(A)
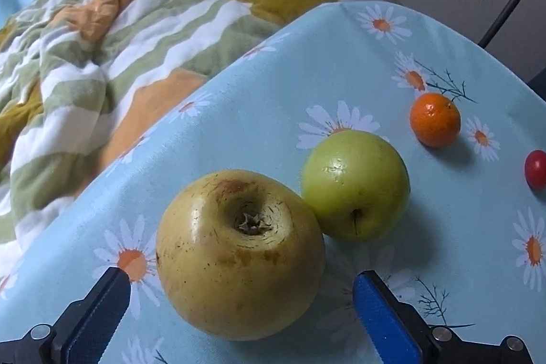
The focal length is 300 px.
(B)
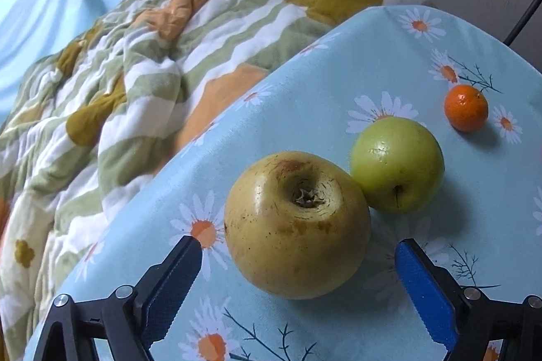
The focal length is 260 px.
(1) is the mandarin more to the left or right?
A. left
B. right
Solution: B
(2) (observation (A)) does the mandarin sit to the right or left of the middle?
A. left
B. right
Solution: B
